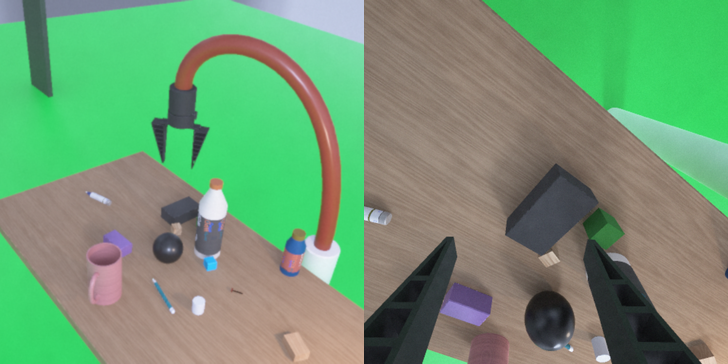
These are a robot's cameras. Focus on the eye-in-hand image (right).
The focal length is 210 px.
[INFO] the ball at [549, 320] depth (from camera): 277 millimetres
[INFO] farther from lens, the block at [603, 228] or the cylinder at [600, 349]: the cylinder
[INFO] the spot at pixel [553, 109] or the spot at pixel [708, 131] in front: the spot at pixel [553, 109]
[INFO] the box at [550, 211] depth: 228 millimetres
[INFO] the spot at pixel [608, 191] observed depth: 263 millimetres
[INFO] the spot at pixel [414, 114] range from camera: 199 millimetres
[INFO] the spot at pixel [529, 278] z-depth: 322 millimetres
[INFO] the spot at pixel [631, 108] camera depth: 973 millimetres
